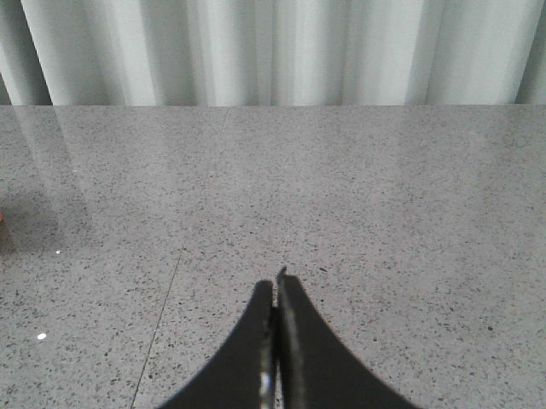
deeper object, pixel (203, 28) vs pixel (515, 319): pixel (203, 28)
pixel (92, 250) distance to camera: 37.6 cm
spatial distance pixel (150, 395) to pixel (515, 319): 25.9 cm
